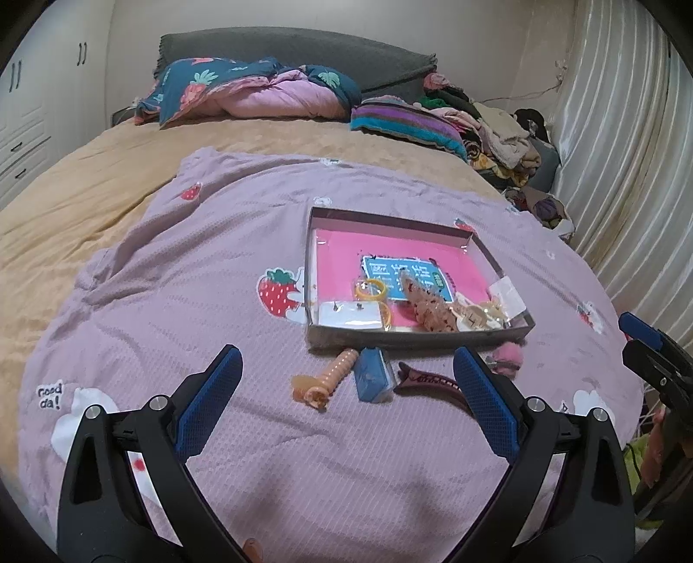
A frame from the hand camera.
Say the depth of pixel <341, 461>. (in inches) 7 in.
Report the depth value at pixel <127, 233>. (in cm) 27 cm.
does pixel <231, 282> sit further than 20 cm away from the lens Yep.
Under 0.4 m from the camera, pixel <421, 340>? Yep.
